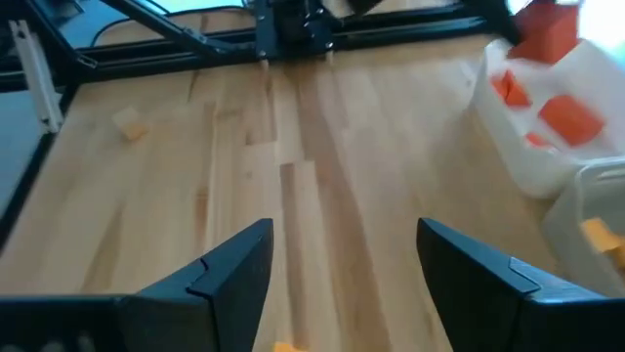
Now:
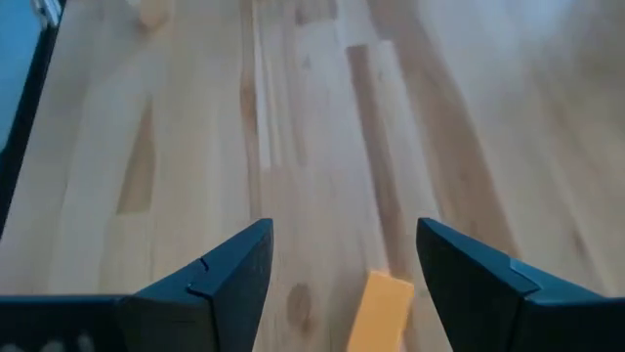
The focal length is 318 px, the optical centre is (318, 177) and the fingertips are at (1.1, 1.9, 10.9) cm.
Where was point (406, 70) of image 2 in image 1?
[321, 185]
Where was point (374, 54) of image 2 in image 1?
[300, 171]
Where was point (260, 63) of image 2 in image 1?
[214, 173]
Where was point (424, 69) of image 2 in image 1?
[334, 185]
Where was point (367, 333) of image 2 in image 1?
out of view
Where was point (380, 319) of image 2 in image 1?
out of view
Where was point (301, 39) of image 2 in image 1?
[247, 156]
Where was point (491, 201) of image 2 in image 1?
[372, 292]
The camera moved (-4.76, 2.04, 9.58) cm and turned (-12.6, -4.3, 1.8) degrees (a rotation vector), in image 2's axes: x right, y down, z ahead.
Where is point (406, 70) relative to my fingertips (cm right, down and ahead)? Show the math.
In image 1: (321, 185)
Lens distortion: small
Corrected for the turn = (321, 185) rotated by (12.6, 4.3, -1.8) degrees = (344, 114)
Disparity in x = 344 - 406 = -62 px
Pixels from centre = 344 - 318 = 26 px
Depth = (focal length * move right - pixels from centre * move ahead) / disparity = (318 * (-4.76) - 26 * 9.58) / (-62) = (-1513.68 - 249.08) / (-62) = -1762.76 / (-62) = 28.4 cm
Right of the camera: about 8.0 cm
Down from the camera: about -9.5 cm
Offset = (right, down, depth) - fingertips = (8.0, -9.5, 28.4) - (1.1, 1.9, 10.9) = (6.9, -11.4, 17.5) cm
Between the fingers? no
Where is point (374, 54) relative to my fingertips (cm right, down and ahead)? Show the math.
In image 1: (300, 171)
Lens distortion: small
Corrected for the turn = (300, 171) rotated by (12.6, 4.3, -1.8) degrees = (322, 100)
Disparity in x = 322 - 374 = -52 px
Pixels from centre = 322 - 318 = 4 px
Depth = (focal length * move right - pixels from centre * move ahead) / disparity = (318 * (-4.76) - 4 * 9.58) / (-52) = (-1513.68 - 38.32) / (-52) = -1552 / (-52) = 29.8 cm
Right of the camera = (x - centre x) * depth / focal length = (374 - 318) * 29.8 / 318 = 5.2 cm
Down from the camera = (y - centre y) * depth / focal length = (54 - 177) * 29.8 / 318 = -11.5 cm
Offset = (right, down, depth) - fingertips = (5.2, -11.5, 29.8) - (1.1, 1.9, 10.9) = (4.1, -13.4, 18.9) cm
Between the fingers? no
